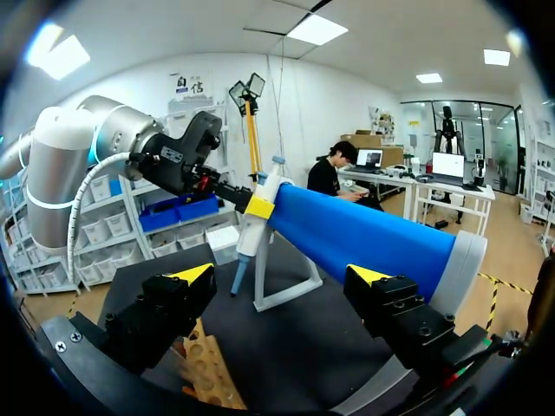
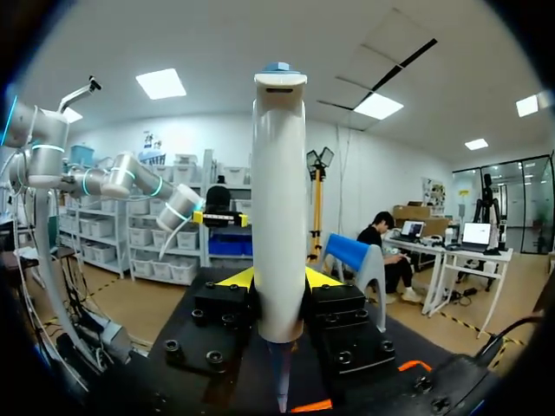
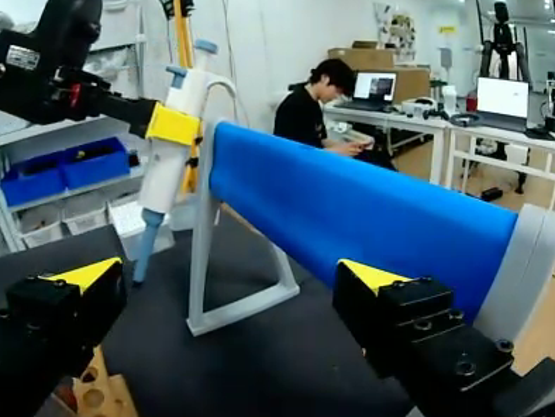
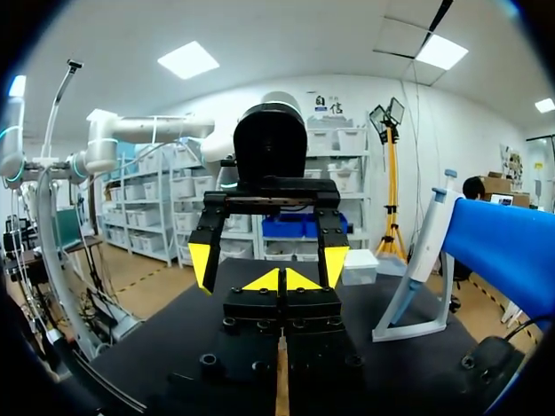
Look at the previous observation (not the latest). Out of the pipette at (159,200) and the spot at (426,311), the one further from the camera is the pipette at (159,200).
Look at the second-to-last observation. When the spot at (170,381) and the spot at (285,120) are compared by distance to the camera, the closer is the spot at (170,381).
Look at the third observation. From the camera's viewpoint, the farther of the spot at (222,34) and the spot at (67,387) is the spot at (222,34).
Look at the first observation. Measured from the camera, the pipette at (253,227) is 0.8 ft away.
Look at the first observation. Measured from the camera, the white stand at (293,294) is 1.2 ft away.
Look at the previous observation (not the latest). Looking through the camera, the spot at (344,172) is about 0.5 ft away.
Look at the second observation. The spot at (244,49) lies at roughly 4.4 ft from the camera.
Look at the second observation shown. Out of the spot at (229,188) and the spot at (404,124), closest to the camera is the spot at (229,188).
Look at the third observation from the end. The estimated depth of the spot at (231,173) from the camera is 7.3 ft.
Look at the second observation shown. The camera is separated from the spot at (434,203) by 11.4 ft.
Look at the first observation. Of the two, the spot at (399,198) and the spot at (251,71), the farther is the spot at (399,198).
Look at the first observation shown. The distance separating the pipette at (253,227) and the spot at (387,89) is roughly 18.2 ft.
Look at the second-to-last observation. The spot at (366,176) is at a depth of 0.4 ft.
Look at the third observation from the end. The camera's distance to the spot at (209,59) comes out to 4.7 ft.
